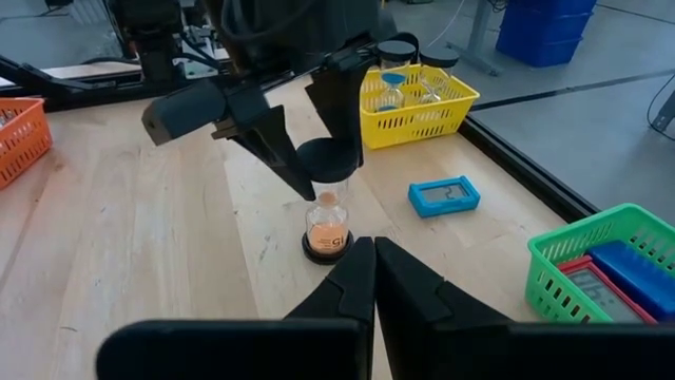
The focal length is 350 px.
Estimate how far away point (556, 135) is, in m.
1.978
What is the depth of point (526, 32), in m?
2.644
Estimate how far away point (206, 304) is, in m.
0.266
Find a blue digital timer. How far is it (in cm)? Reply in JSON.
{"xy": [448, 195], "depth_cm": 34.3}
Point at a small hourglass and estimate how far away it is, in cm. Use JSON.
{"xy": [394, 51], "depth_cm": 40.0}
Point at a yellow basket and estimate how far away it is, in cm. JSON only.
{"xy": [413, 122], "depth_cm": 40.8}
